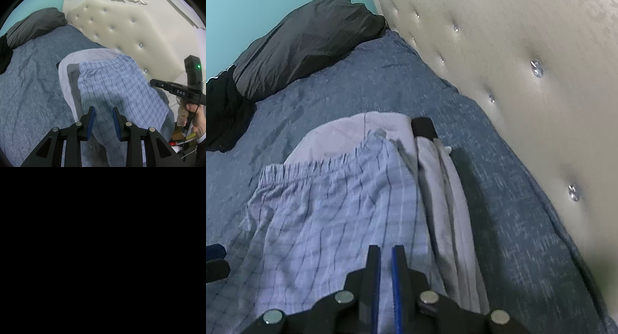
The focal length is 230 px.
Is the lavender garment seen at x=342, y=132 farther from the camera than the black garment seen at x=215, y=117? No
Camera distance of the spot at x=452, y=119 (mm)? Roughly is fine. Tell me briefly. 379 millimeters.
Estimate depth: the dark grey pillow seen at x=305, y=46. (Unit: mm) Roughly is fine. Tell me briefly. I'd say 680 millimeters.
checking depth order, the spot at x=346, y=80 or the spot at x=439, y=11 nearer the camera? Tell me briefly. The spot at x=439, y=11 is in front.
